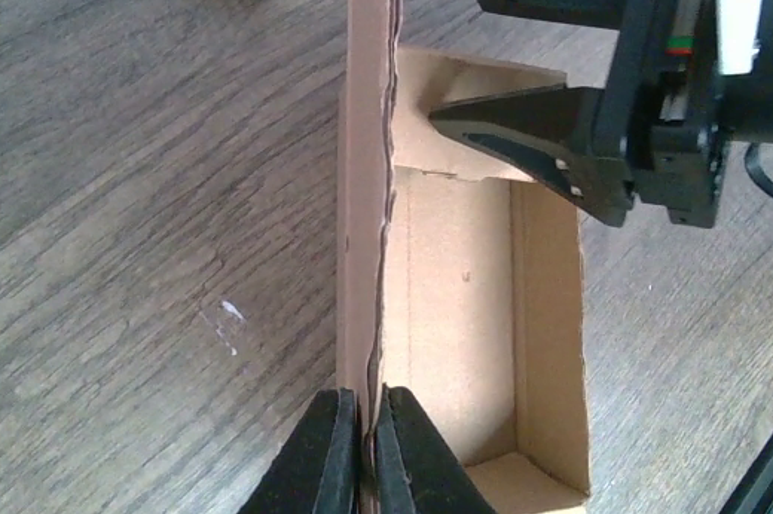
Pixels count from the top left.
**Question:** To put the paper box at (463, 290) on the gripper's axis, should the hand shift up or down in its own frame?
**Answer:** In gripper coordinates, pointing straight at the paper box at (463, 290) requires the gripper to move down.

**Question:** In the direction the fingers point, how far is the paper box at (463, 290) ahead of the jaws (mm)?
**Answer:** The axial distance from the jaws to the paper box at (463, 290) is 163 millimeters.

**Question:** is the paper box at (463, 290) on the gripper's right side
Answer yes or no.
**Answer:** yes

